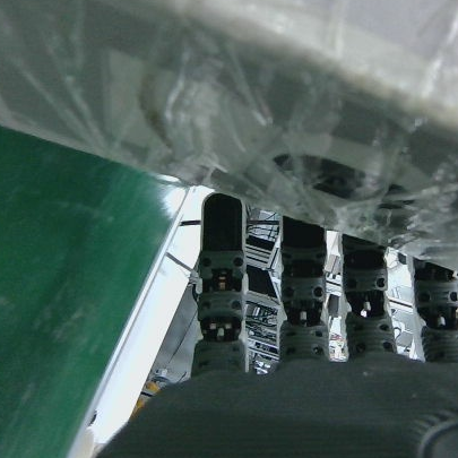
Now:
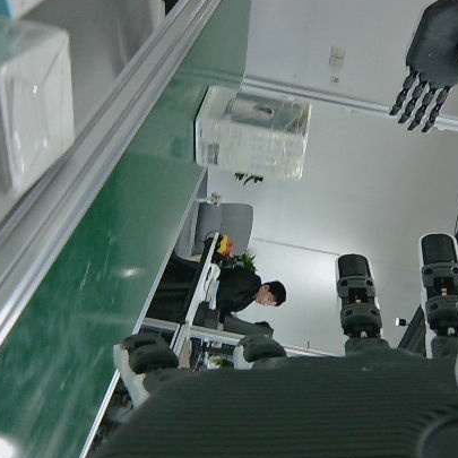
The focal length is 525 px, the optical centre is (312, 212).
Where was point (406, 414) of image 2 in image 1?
on the gripper
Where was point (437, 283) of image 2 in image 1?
on the gripper
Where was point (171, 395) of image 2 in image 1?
on the gripper
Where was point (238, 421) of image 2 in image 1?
on the gripper
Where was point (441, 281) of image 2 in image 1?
on the gripper
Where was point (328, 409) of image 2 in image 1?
on the gripper
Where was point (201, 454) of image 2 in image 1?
on the gripper
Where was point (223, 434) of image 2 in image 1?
on the gripper
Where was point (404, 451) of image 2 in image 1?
on the gripper
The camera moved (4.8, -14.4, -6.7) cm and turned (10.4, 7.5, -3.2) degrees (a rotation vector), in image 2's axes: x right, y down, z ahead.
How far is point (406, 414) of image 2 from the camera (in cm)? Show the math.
Match in image 1: it moves with the camera, so can't triangulate
Depth by eye ≈ 10.1 cm
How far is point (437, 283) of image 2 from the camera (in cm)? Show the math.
Match in image 1: it moves with the camera, so can't triangulate
Depth by eye ≈ 26.0 cm
